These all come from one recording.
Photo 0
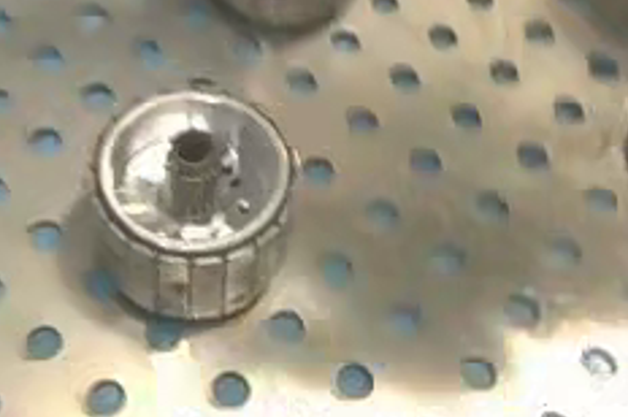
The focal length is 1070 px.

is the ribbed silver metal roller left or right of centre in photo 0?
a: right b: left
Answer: b
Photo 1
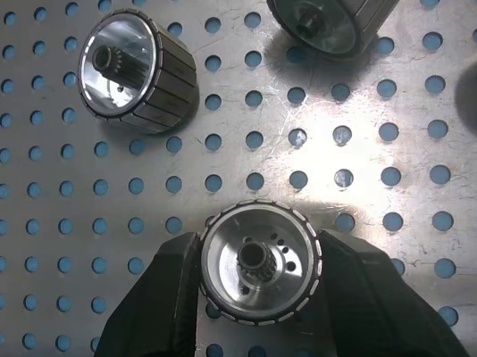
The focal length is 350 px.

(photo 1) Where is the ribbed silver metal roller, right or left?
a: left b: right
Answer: a
